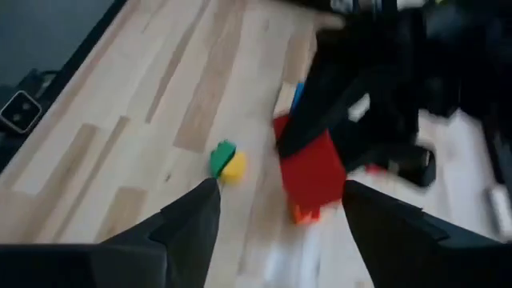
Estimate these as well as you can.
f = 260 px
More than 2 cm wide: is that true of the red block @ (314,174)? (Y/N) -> Y
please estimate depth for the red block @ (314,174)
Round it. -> Approx. 14 cm
